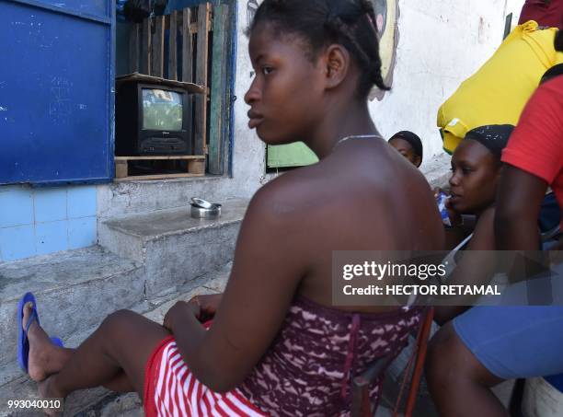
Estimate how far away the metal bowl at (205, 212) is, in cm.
337.3
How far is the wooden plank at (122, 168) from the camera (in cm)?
330.9
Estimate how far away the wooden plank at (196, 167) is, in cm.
393.2
